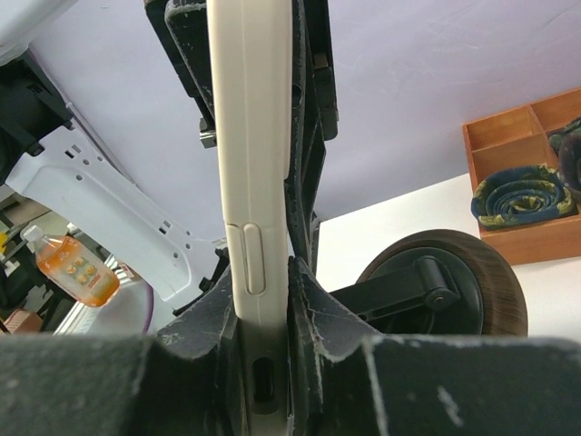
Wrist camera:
<question>Please tell me the depth of the spot at pixel <451, 57> as seen from the camera.
A. 118.9 centimetres B. 55.1 centimetres</question>
<answer>B</answer>
<question>How far does the camera sit from the spot at pixel <10, 320>?
A. 1144.4 centimetres B. 542.0 centimetres C. 256.7 centimetres D. 121.6 centimetres</question>
<answer>C</answer>
<question>Depth of the spot at pixel <0, 68> minus depth of the spot at pixel <322, 69>?
A. 17.1 centimetres B. 11.4 centimetres</question>
<answer>B</answer>
<question>Of the spot at pixel <320, 331> and the spot at pixel <5, 316>, which is a longer way from the camera?
A. the spot at pixel <320, 331> B. the spot at pixel <5, 316></question>
<answer>B</answer>
<question>43 centimetres: is the spot at pixel <58, 198> farther than that from the camera?
A. Yes B. No</question>
<answer>B</answer>
